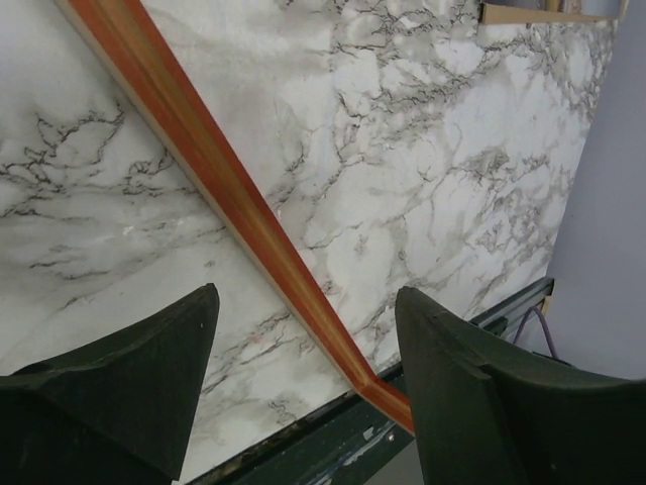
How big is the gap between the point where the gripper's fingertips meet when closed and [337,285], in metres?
0.152

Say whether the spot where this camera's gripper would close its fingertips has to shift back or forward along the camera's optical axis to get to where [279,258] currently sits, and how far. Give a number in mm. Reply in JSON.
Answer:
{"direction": "forward", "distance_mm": 96}

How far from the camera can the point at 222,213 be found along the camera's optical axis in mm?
208

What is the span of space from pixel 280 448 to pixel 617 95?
0.703m

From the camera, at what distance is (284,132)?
22.3 cm

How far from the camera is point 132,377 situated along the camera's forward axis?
84 millimetres

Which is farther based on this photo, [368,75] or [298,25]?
[368,75]

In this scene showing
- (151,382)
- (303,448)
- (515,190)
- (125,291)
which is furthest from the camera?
(515,190)

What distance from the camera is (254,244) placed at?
228 millimetres

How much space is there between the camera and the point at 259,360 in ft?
0.869

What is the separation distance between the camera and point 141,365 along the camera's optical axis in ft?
0.291

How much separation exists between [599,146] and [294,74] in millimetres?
636

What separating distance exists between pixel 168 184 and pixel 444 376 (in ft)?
0.492

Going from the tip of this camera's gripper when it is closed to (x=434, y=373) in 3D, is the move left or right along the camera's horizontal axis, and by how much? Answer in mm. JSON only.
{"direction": "right", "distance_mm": 35}

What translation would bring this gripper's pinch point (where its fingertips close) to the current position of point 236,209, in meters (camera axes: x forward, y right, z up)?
(0.063, -0.041, 0.039)

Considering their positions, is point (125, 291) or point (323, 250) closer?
point (125, 291)

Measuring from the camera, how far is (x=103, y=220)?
171mm

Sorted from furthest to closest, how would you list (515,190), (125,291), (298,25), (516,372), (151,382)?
1. (515,190)
2. (298,25)
3. (125,291)
4. (151,382)
5. (516,372)

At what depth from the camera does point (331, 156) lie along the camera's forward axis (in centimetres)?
25.4

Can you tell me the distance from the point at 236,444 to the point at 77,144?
21.8 cm

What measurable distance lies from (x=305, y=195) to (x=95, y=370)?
7.30 inches

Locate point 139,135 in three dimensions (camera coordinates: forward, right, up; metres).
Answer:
(0.170, -0.081, 0.048)

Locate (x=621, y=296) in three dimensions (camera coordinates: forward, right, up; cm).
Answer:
(66.8, 50.5, -8.4)

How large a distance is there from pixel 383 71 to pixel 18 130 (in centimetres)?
20.7

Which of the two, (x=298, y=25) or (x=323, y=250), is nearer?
(x=298, y=25)

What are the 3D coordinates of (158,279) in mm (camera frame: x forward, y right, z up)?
(197, -83, -16)

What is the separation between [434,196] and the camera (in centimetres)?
35.8
